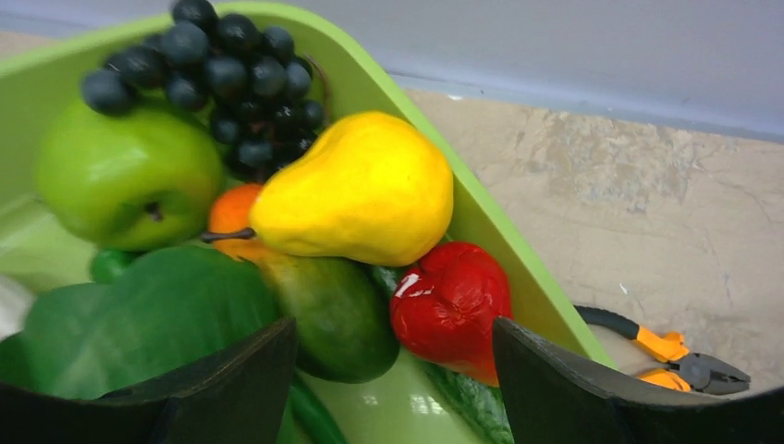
- Do we move right or left to line up with the red fruit at (447, 302)? Format: JSON
- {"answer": "right"}
- Along the direction of approach, how far does the cucumber at (471, 398) lie ahead of the tips? Measure in millimetres. Format: JSON
- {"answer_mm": 11}
- Tell me which way, left or right, the TCP should go for the cucumber at (471, 398). Format: JSON
- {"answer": "right"}
- Distance from the jaw tips to the red fruit at (447, 302) along the approach axis? Measure in millimetres. Format: JSON
- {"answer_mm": 20}
- is it lined up with the lime-green tray at (390, 411) within 40 millimeters or not
Format: JSON
- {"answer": false}
- The gripper needs to line up with the large green fruit at (128, 170); what side-to-side move does that take? Measure in millimetres. Format: JSON Positive means left.
- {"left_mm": 113}
